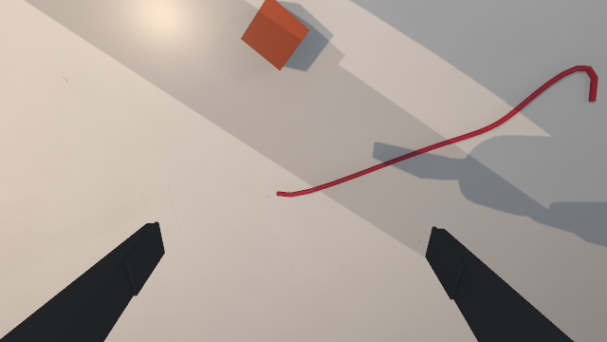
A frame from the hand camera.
[INFO] lens-to-block at (274, 33) distance: 206 mm
[INFO] the spot at (407, 29)/the spot at (284, 215) closer to camera: The spot at (407, 29)
[INFO] 3D dist the spot at (2, 182) to the block at (274, 33): 324 mm
